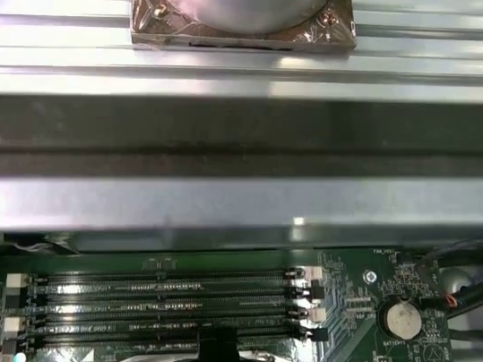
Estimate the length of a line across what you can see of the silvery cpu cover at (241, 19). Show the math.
Real size ≈ 15.6 cm
Opposite edges: (132, 19), (352, 19)
Size in pixels = 352 - 132 = 220 px
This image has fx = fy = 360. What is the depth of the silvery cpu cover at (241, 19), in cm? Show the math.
Distance from the camera = focal length · real size / size in pixels = 360 · 15.6 / 220 = 25.5 cm
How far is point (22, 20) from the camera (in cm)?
24.4
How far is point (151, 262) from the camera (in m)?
0.192
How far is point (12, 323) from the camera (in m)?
0.163
